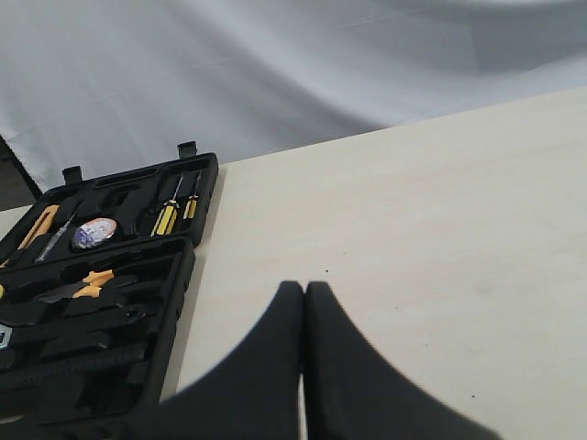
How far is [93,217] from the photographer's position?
58.1cm

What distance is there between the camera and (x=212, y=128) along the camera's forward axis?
97.0 cm

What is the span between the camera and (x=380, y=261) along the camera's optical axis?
395mm

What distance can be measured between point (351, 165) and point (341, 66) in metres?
0.368

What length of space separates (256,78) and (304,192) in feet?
1.432

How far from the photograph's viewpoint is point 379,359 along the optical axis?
3.13 inches

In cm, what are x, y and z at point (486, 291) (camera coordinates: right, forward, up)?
(14.3, 33.7, -6.6)

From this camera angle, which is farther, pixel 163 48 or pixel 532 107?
pixel 163 48

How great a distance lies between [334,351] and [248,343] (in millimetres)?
16

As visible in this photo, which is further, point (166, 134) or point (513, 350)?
point (166, 134)

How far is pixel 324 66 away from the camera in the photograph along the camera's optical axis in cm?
86.5

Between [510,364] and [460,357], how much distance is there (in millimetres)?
29

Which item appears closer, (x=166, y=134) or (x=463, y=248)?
(x=463, y=248)

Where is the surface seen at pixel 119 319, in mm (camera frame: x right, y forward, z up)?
(-144, 379, -98)

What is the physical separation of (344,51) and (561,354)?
68.0cm

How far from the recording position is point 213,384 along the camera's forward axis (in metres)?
0.068

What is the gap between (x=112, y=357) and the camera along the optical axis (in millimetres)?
342

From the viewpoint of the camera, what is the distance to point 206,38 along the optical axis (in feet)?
2.831

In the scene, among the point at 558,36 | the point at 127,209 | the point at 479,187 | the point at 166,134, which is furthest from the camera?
the point at 166,134

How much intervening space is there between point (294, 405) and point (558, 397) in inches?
10.23

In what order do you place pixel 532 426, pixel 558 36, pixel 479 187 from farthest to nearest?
pixel 558 36 → pixel 479 187 → pixel 532 426

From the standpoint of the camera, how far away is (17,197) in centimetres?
119.2

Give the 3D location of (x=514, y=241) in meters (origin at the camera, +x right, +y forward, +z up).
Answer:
(0.182, 0.374, -0.033)
